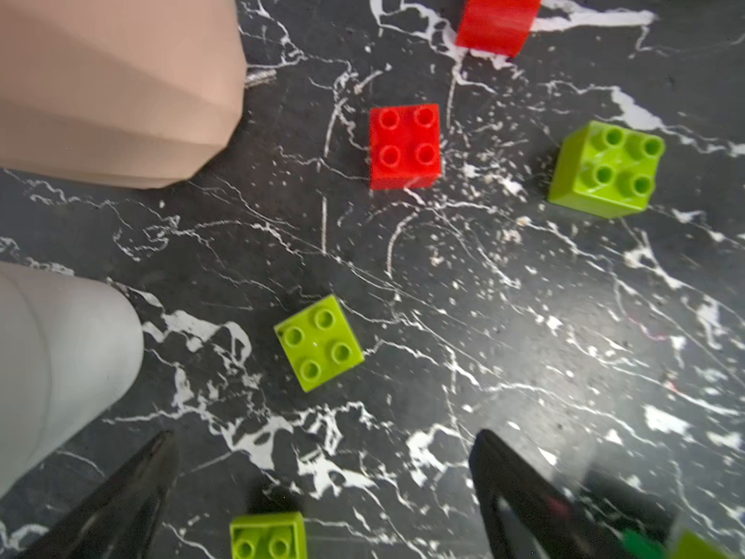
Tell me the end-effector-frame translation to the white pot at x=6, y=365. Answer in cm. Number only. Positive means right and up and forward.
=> -9.5, 2.2, 0.9
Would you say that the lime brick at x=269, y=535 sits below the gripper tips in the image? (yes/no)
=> Yes
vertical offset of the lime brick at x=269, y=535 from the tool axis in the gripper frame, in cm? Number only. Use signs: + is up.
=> -8.1
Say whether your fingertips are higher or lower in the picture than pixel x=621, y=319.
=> Lower
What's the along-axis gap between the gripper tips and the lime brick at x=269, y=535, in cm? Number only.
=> 1.7
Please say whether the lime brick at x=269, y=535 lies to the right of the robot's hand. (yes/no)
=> No
